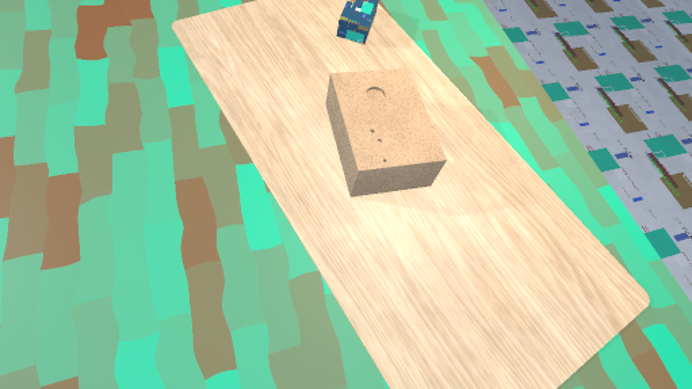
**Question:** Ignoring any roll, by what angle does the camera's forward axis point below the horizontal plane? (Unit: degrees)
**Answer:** 59 degrees

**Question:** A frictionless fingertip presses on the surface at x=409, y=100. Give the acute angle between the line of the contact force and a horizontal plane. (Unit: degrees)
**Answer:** 90 degrees

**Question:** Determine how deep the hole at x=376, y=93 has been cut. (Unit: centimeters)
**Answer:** 0.5 cm

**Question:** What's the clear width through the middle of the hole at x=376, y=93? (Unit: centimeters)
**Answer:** 2.5 cm

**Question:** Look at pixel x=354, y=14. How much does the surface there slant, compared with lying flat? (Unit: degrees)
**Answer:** 0 degrees

